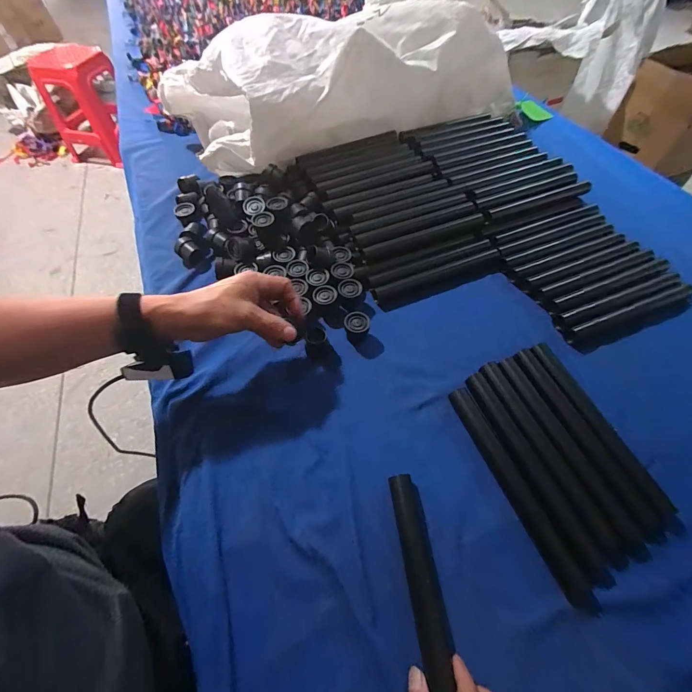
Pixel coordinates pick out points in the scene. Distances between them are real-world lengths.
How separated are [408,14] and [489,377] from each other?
724 mm

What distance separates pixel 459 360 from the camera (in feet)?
1.56

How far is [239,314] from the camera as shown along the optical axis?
364mm

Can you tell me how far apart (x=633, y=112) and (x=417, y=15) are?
1.29 metres

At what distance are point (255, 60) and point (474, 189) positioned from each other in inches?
17.32

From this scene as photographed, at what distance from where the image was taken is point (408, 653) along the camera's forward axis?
11.86 inches

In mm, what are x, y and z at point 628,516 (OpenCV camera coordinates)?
(283, 171, 341)

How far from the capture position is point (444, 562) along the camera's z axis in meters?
0.35

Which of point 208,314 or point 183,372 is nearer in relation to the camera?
point 208,314

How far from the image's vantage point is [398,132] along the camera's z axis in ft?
2.46

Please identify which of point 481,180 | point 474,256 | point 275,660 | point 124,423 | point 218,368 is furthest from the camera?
point 124,423

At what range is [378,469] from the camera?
38.7 cm

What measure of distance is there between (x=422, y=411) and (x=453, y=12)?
78.2 centimetres

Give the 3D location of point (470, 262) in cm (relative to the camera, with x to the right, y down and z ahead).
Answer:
(20.5, -13.7, 56.2)

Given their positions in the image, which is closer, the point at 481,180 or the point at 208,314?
the point at 208,314

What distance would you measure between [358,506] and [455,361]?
9.09 inches

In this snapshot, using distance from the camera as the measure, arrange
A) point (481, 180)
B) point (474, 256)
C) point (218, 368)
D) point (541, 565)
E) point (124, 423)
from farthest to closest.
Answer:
point (124, 423) > point (481, 180) > point (474, 256) > point (218, 368) > point (541, 565)

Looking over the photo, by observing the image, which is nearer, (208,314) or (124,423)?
(208,314)

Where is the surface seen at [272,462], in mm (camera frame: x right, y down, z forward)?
(-87, 137, 399)

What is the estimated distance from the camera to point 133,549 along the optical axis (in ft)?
1.32

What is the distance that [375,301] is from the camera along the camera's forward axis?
0.53 m

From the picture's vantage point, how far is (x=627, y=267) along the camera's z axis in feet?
1.79

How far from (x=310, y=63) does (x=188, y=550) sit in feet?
2.55
